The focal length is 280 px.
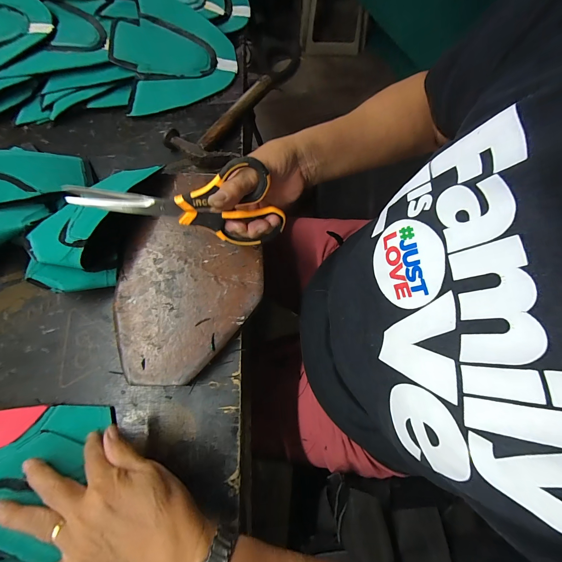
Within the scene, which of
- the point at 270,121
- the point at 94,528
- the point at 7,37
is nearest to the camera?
the point at 94,528

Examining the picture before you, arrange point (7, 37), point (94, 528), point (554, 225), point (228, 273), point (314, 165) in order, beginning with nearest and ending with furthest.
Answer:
point (554, 225) → point (94, 528) → point (314, 165) → point (228, 273) → point (7, 37)

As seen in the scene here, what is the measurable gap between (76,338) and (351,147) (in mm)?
394

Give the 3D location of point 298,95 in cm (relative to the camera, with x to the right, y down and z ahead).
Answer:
(8.6, -90.6, 137.1)

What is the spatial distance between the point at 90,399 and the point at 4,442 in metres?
0.08

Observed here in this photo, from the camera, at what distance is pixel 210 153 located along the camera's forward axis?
392mm

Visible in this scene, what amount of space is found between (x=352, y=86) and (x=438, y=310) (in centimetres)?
154.3

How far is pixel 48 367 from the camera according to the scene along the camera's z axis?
326mm

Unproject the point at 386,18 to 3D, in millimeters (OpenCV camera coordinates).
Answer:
(549, -1373, 1467)

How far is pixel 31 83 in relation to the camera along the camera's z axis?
1.392 ft

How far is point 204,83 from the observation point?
450 millimetres

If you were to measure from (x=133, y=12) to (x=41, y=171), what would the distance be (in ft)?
1.00

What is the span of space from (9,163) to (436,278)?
1.590 ft

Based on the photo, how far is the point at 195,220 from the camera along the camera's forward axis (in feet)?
0.95

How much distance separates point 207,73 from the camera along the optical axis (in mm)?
452

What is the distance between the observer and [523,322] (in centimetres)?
15.4

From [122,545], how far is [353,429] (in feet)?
0.80

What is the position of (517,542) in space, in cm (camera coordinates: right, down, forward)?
(13.8, 15.3, 16.4)

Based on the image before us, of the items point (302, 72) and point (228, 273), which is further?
point (302, 72)

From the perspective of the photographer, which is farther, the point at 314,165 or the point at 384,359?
the point at 314,165

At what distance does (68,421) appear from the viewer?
29.7 cm

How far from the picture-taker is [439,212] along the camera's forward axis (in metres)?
0.20

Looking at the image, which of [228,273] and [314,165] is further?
[228,273]
